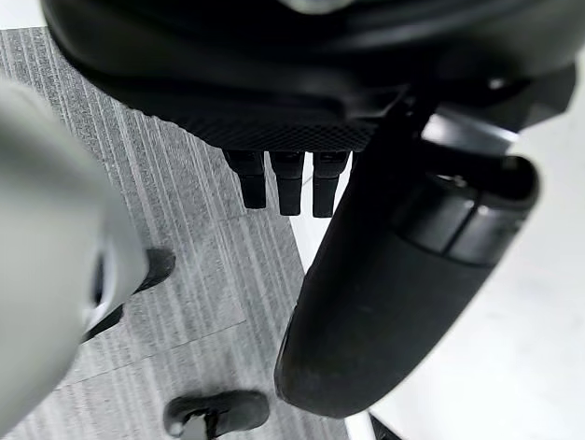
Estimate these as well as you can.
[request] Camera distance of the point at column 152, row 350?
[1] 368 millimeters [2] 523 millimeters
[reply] [2]
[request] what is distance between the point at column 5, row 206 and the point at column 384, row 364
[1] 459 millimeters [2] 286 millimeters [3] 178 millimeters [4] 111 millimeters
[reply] [3]
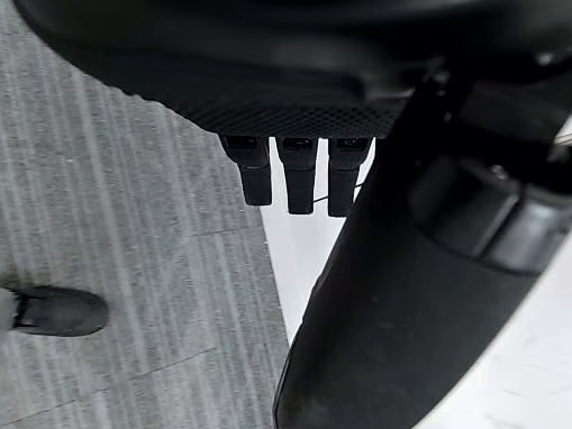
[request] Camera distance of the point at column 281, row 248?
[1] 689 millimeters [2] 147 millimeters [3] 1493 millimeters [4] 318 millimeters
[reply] [1]
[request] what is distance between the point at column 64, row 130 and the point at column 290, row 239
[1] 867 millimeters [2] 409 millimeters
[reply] [2]
